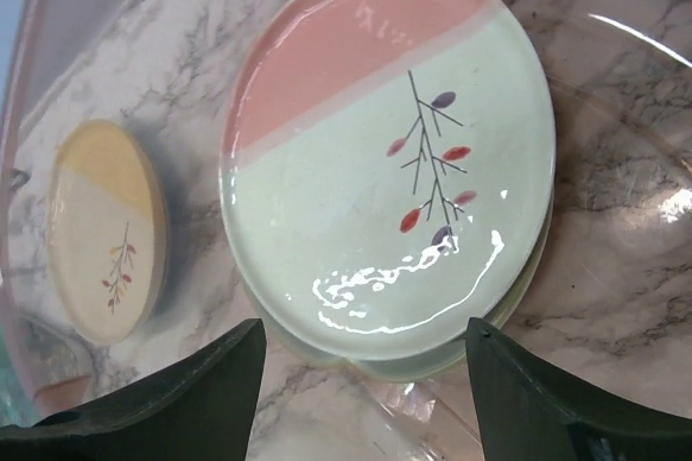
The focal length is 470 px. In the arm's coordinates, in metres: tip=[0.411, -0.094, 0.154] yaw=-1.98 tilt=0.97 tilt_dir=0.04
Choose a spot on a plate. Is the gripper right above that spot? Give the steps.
Plate: at (386, 177)
Spot straight below the gripper: (471, 303)
Gap right in the picture ~ -0.046 m
Gap up in the picture ~ 0.064 m
Picture right, in the arm's axes = (cos(yaw), sin(yaw)) = (cos(-1.98), sin(-1.98)) = (-0.398, -0.917)
Picture up, in the arm's axes = (-sin(yaw), cos(yaw)) = (0.917, -0.398)
Move = gap right * picture right + gap up * picture up = -0.046 * (-0.398, -0.917) + 0.064 * (0.917, -0.398) = (0.077, 0.017) m
Target = tip + move = (0.411, -0.094) + (0.077, 0.017) = (0.488, -0.077) m
Distance to move = sqrt(0.077**2 + 0.017**2) = 0.079 m
Lined up (within 0.02 m)? 0.079 >= 0.02, so no
